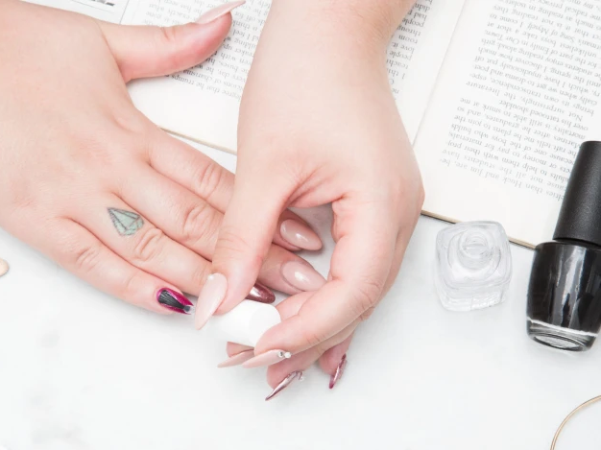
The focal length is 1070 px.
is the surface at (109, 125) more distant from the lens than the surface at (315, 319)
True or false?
true
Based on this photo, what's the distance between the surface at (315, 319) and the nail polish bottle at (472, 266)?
~3 in
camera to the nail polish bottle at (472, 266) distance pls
~15 in
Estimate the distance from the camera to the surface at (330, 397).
~15 in
